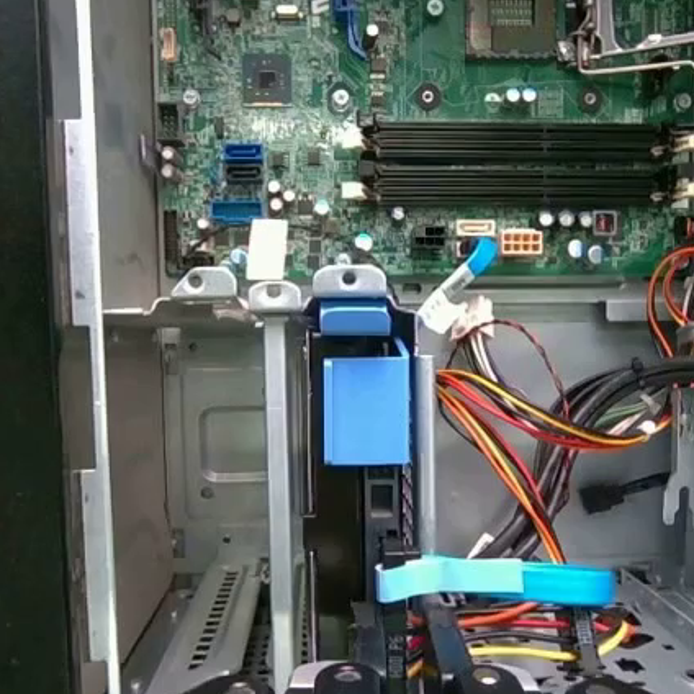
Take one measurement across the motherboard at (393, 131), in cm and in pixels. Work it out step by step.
True size ≈ 23.5 cm
Edge pixels: (157, 131), (689, 131)
Size in pixels = 689 - 157 = 532 px
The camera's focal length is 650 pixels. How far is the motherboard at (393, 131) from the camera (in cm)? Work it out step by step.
Distance = focal length * true size / size in pixels = 650 * 23.5 / 532 = 28.7 cm
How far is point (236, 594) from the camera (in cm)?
26.9
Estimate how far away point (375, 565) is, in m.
0.16
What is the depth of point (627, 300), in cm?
31.2
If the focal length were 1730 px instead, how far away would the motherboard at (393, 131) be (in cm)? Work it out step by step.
Distance = focal length * true size / size in pixels = 1730 * 23.5 / 532 = 76.4 cm
